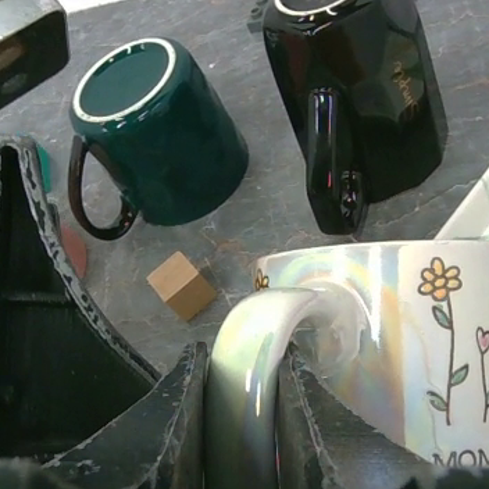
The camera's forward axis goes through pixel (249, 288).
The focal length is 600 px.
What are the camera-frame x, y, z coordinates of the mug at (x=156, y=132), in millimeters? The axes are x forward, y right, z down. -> 336, -52, -87
